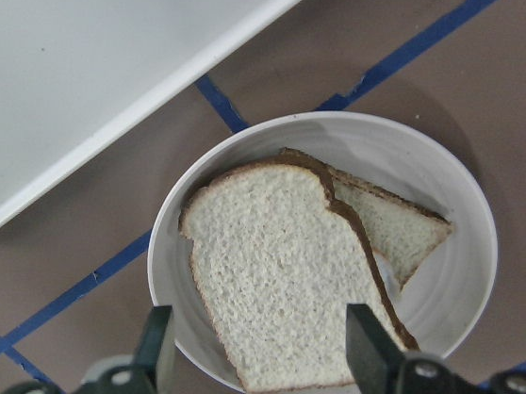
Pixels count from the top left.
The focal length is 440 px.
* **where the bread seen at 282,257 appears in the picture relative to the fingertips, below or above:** above
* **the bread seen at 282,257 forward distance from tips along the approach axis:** 80 millimeters
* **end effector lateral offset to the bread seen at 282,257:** right: 19 millimeters
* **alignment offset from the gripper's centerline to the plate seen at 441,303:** right: 120 millimeters, then down: 37 millimeters
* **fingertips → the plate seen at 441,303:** 163 millimeters
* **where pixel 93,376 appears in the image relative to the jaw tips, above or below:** below
